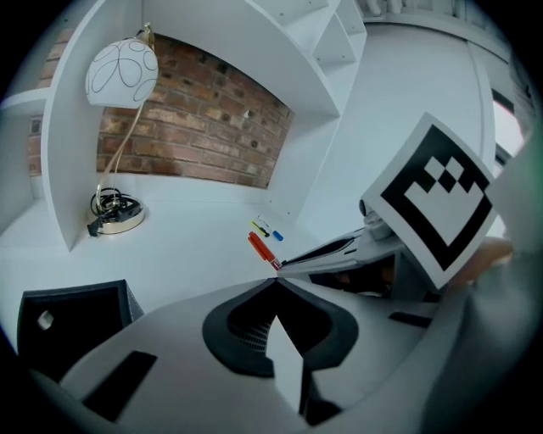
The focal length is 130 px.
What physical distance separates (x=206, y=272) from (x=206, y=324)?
19.1 centimetres

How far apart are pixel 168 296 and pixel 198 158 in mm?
472

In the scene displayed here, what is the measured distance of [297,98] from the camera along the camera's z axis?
408 mm

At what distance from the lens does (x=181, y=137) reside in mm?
358

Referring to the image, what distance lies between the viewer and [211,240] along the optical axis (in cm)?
28.6

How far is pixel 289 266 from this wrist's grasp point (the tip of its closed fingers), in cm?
2.4

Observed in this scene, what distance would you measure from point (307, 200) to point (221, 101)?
0.533 m

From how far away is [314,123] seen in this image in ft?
1.604

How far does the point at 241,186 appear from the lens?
21.90 inches

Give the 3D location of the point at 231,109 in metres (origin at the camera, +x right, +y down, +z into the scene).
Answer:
(-0.168, -0.416, 0.416)

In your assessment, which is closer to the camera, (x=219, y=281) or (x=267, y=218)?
(x=219, y=281)

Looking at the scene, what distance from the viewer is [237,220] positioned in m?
0.423

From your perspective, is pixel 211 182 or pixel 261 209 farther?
pixel 261 209

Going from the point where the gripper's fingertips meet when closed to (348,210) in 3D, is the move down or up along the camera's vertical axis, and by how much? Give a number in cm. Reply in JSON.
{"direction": "up", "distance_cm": 6.5}

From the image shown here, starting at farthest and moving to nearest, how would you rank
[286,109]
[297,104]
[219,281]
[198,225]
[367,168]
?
[286,109] → [297,104] → [367,168] → [198,225] → [219,281]

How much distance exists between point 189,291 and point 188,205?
316mm

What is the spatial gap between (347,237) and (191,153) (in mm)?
543

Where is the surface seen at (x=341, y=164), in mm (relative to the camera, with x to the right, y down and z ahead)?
(262, -188, 443)

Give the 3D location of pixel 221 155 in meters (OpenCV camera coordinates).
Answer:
(-0.221, -0.247, 0.494)

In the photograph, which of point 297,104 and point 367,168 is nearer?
point 367,168

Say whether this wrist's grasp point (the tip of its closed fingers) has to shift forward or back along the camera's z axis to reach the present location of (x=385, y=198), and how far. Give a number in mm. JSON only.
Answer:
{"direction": "back", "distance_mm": 62}

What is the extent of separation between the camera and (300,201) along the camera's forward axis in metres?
0.560

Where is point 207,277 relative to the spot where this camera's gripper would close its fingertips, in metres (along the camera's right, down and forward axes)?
(-0.122, 0.057, 0.084)

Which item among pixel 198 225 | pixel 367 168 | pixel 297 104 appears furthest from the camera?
pixel 297 104

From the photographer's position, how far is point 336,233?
47.1cm

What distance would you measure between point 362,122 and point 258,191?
21.54 inches

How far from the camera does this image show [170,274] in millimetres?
166
